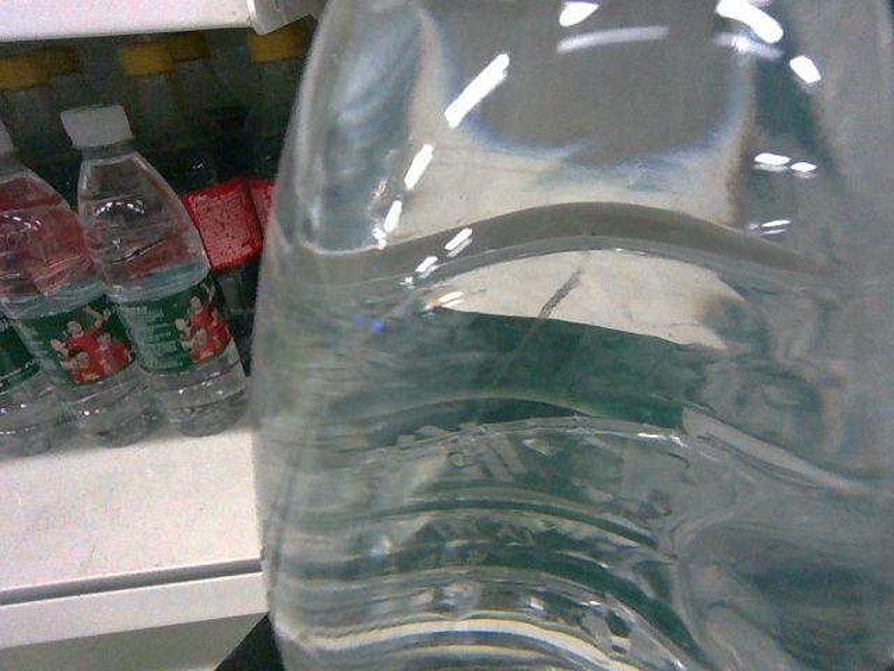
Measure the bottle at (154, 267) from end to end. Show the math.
Actual span ≈ 22.0 cm
Edge pixels: (82, 107), (226, 425)
Apparent span = √((226 - 82)² + (425 - 107)²) = 349 px
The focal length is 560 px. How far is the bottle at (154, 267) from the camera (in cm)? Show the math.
Depth = focal length × actual span / apparent span = 560 × 22.0 / 349 = 35.3 cm
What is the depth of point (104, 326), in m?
0.367
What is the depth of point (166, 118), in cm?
36.9
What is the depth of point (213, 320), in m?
0.380
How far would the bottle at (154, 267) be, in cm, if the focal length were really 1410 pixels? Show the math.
Depth = focal length × actual span / apparent span = 1410 × 22.0 / 349 = 88.9 cm
